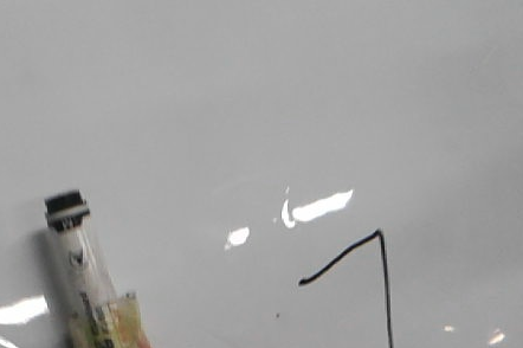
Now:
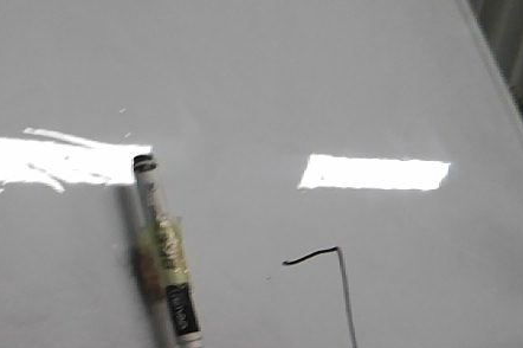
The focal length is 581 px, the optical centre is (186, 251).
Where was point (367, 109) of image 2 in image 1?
out of view
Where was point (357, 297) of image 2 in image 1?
[403, 303]
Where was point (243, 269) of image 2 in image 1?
[238, 317]
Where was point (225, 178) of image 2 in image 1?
[205, 170]
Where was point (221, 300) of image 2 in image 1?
out of view
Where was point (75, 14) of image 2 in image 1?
out of view
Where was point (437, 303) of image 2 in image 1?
[509, 273]
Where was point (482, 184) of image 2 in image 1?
out of view
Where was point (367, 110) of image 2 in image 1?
out of view
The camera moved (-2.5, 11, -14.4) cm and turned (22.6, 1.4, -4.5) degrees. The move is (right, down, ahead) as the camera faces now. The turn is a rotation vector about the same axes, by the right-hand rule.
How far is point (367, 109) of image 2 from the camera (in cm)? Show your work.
Same point in image 1: out of view, so can't triangulate
Depth ~ 48.8 cm
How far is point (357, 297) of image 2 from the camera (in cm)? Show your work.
Same point in image 1: (403, 303)
Lens distortion: small
Corrected for the turn = (403, 303) rotated by (-22.6, -1.4, 4.5) degrees = (399, 574)
Disparity in y = 574 - 297 = 277 px
Pixels from centre = 574 - 251 = 323 px
Depth = (focal length * move down - pixels from centre * move ahead) / disparity = (581 * 11 - 323 * (-14.4)) / 277 = (6391 - (-4651.2)) / 277 = 11042.2 / 277 = 39.9 cm
